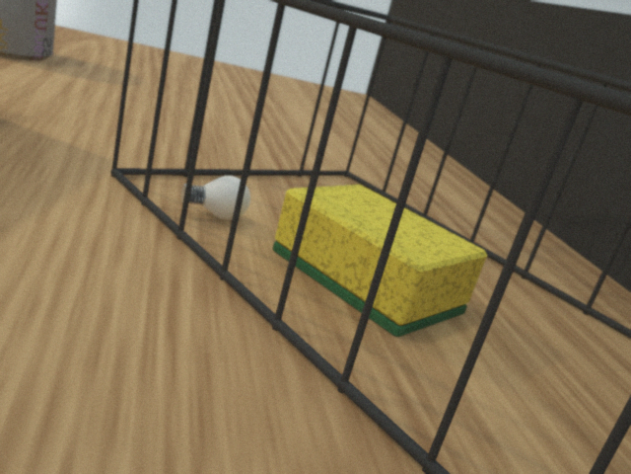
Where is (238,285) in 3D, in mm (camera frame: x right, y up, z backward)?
(-36, -23, -288)

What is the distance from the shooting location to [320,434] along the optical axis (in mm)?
214

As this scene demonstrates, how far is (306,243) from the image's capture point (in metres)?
0.325

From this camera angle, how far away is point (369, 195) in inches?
14.14

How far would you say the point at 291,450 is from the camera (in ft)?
0.665

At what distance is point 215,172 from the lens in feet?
1.433

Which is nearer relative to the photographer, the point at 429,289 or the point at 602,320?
the point at 429,289

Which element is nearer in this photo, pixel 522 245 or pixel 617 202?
pixel 522 245

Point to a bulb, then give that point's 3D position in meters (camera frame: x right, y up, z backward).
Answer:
(219, 197), at (-0.056, 0.023, -0.355)

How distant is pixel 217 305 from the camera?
0.276 meters

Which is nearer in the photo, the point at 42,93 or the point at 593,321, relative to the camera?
the point at 593,321

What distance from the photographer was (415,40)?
0.652 ft

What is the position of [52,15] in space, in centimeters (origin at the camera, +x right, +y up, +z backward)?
(-27.2, 22.9, -63.2)

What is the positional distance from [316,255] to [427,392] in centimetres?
9.8

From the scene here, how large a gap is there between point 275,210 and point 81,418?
0.232 meters

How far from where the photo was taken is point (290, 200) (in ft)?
1.085

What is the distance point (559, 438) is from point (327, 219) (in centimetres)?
14.5

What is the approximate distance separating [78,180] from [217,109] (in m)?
0.294
